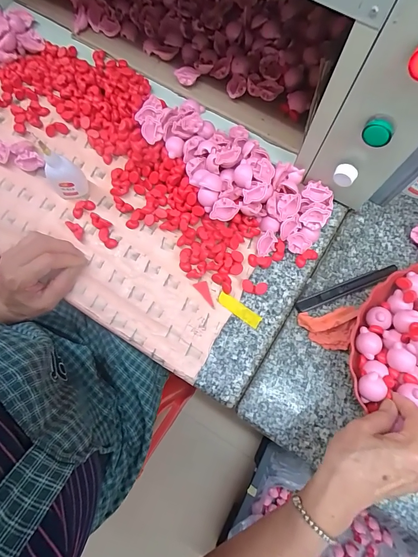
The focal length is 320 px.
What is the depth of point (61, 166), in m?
0.392
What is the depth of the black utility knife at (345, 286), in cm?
41.4
